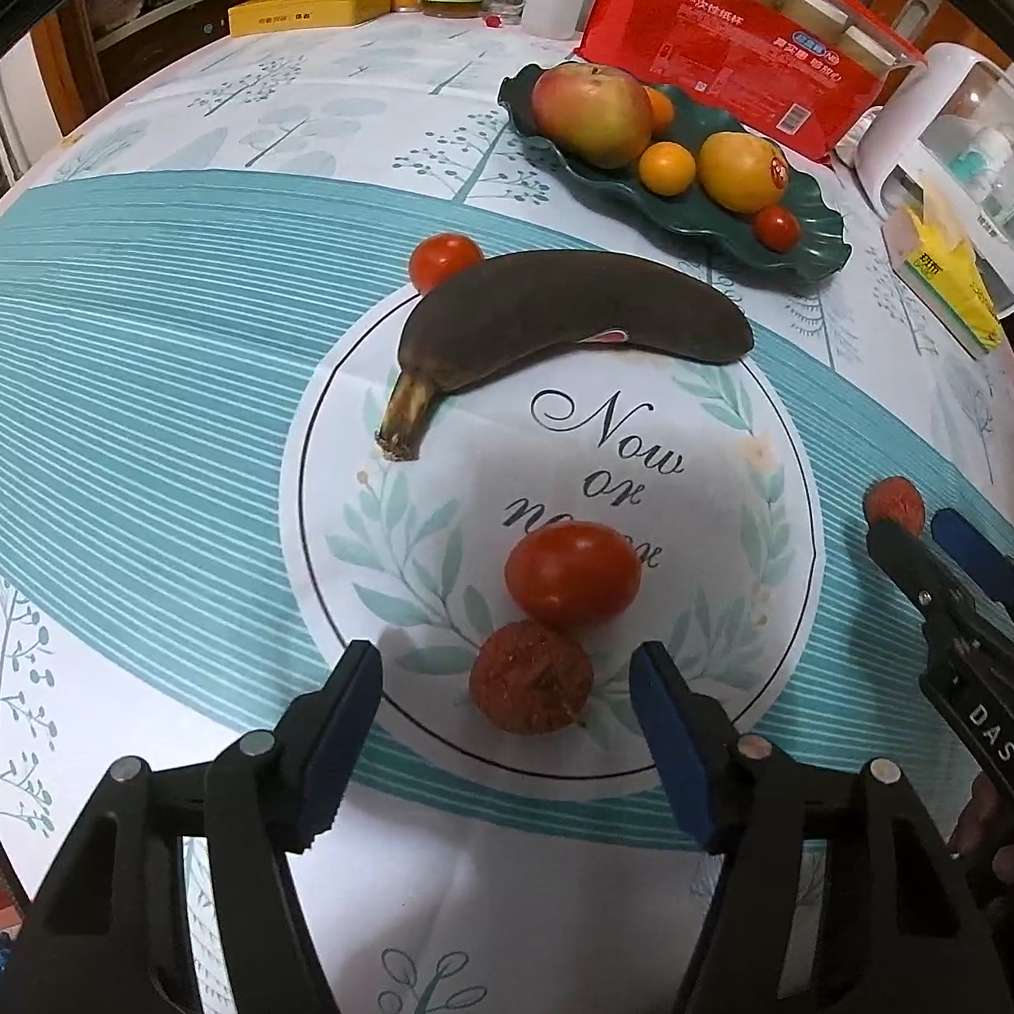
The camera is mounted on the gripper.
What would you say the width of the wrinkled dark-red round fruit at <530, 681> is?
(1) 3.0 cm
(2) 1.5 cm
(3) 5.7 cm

(1) 3.0 cm

